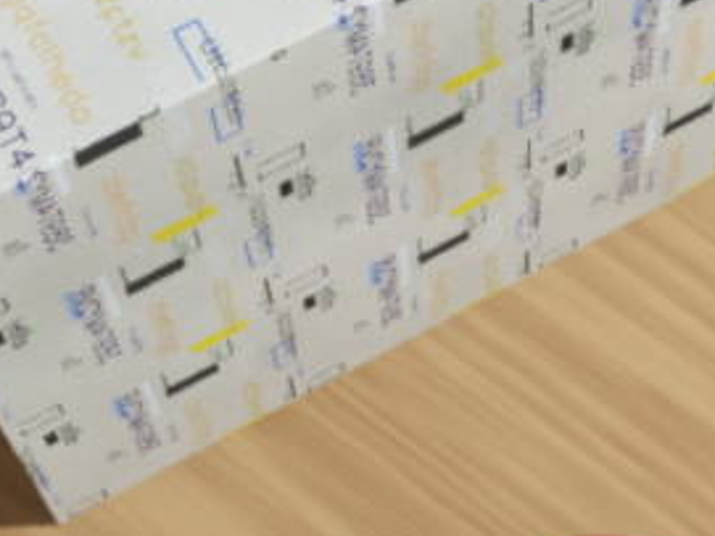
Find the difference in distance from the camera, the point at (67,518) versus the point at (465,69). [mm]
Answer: 93 mm
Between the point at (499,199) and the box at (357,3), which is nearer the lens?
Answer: the box at (357,3)
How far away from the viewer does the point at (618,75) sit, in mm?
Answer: 478 mm
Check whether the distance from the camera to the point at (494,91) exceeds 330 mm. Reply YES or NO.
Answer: YES
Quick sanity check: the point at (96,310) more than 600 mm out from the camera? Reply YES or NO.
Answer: NO
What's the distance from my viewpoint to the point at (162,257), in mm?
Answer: 444 mm
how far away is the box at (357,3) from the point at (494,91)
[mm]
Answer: 60 mm
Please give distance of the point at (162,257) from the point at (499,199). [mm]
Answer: 85 mm
